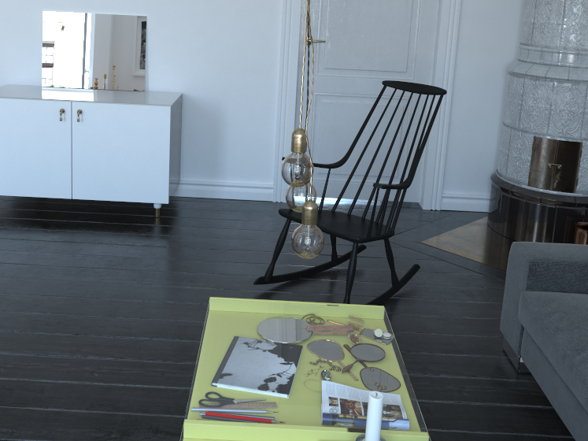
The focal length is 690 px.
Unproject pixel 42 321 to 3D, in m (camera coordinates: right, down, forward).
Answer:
(-1.09, 0.43, 3.03)

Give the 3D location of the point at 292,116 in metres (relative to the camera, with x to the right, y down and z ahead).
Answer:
(-0.01, -0.71, 4.67)

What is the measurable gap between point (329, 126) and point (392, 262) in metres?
1.58

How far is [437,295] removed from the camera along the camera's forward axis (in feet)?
11.7

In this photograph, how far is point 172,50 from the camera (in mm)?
4527

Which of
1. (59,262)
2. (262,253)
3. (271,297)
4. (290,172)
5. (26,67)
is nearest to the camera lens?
(290,172)

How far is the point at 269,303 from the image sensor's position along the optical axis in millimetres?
10208

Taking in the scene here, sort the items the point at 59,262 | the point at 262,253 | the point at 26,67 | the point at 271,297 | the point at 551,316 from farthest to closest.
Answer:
the point at 26,67
the point at 262,253
the point at 59,262
the point at 271,297
the point at 551,316

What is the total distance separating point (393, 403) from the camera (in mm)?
11018

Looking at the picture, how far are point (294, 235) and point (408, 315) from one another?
74.3 inches

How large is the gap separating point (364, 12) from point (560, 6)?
122 cm

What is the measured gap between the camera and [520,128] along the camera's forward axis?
13.9 feet

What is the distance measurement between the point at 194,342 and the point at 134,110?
1.72 m

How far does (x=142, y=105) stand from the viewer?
4093 mm

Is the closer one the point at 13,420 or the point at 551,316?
the point at 13,420

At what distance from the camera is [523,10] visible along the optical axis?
4511 millimetres

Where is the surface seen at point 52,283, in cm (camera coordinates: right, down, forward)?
(-117, 31, 339)

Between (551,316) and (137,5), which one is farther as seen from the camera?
(137,5)

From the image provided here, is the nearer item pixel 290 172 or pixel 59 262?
pixel 290 172

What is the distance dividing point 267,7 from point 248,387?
6749mm

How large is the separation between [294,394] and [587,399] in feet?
27.9

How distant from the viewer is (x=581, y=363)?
232cm

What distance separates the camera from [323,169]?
192 inches
